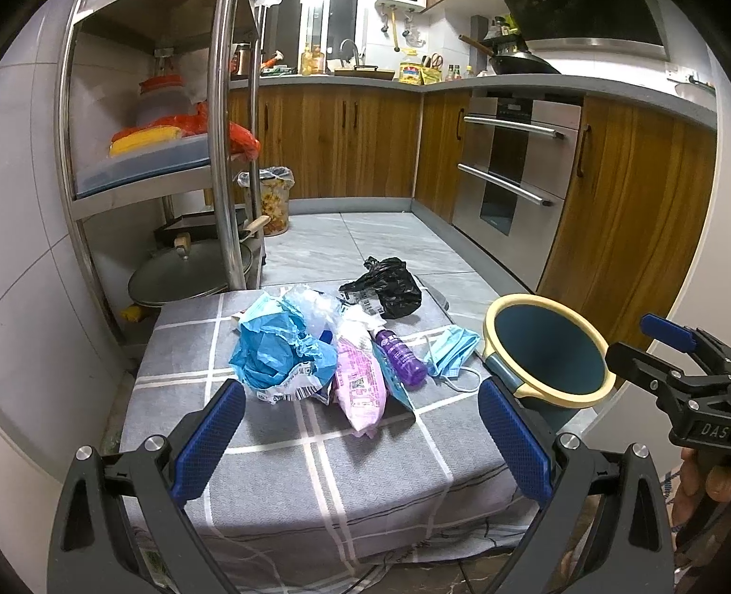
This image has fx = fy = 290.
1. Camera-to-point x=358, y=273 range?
105.5 cm.
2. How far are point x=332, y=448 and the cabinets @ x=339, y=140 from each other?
148.1 cm.
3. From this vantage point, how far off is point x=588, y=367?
40.6 cm.
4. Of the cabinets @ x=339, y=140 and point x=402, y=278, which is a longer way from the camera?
The cabinets @ x=339, y=140.
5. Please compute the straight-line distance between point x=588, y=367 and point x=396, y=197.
144.6 cm.
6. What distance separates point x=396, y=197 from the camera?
164.0 cm.
